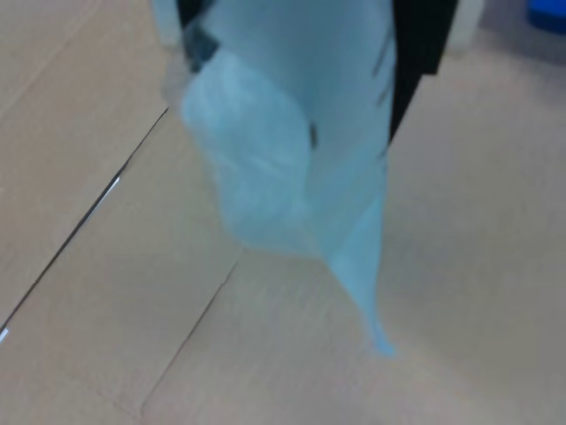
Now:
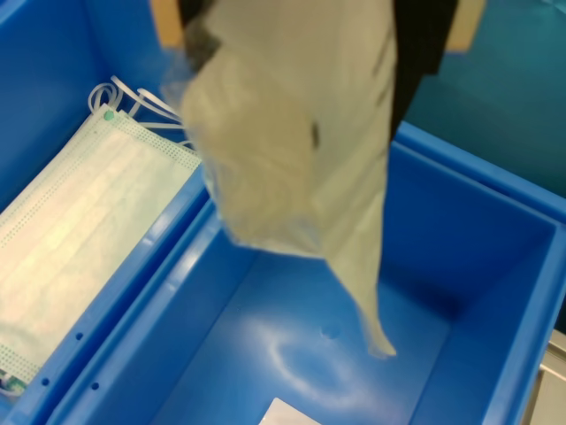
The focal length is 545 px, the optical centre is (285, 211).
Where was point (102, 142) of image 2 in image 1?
out of view
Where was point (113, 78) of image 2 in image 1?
out of view
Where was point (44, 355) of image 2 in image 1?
out of view
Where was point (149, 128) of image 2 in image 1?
out of view
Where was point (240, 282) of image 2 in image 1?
out of view
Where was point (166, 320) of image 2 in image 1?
out of view
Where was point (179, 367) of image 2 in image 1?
out of view
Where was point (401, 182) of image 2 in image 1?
out of view
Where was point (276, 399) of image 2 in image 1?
out of view
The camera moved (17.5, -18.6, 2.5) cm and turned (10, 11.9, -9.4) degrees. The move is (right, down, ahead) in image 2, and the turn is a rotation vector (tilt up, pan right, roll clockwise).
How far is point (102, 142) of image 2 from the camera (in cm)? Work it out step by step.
Same point in image 1: out of view, so can't triangulate
Depth by eye ≈ 35.6 cm
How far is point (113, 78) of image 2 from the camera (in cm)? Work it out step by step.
Same point in image 1: out of view, so can't triangulate
Depth by eye ≈ 36.0 cm
